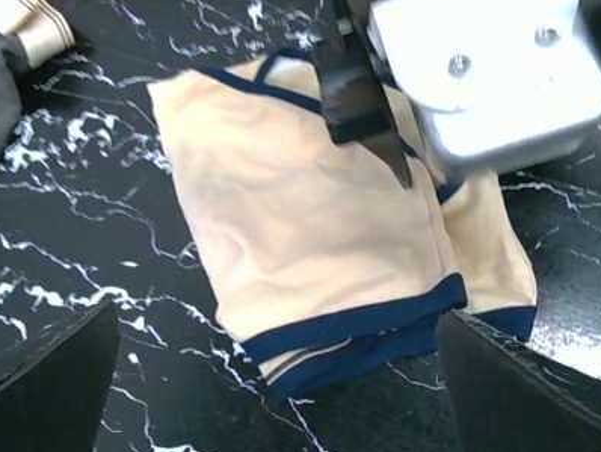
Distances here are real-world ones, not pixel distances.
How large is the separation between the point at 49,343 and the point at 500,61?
11.4 cm

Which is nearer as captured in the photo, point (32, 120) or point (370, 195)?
point (370, 195)

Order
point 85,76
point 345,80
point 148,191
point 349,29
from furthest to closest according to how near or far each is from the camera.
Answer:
1. point 85,76
2. point 148,191
3. point 349,29
4. point 345,80

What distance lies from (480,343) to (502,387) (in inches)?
0.53

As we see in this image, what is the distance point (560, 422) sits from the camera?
86mm

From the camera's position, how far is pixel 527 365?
0.105 meters

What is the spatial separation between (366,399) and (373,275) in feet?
0.211

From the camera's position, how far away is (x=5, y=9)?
1.449 feet

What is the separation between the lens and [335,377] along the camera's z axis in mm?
302

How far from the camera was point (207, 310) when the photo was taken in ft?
1.123

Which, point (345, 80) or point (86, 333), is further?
point (345, 80)

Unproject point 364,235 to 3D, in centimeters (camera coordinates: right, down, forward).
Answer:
(3.3, 0.5, 30.4)

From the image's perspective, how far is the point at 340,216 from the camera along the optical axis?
314 millimetres

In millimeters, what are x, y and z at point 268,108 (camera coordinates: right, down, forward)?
(-20, -71, 358)

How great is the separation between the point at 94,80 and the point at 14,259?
0.140 m

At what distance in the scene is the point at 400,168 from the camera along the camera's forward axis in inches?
11.07

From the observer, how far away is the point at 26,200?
416 mm

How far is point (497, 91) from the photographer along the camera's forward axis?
0.443ft

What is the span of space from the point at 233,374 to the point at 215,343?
0.069ft

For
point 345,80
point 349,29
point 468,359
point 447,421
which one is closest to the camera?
point 468,359

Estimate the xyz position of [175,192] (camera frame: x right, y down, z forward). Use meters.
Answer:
(-0.079, -0.021, 0.374)

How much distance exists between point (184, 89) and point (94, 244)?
117 millimetres

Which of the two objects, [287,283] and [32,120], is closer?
[287,283]
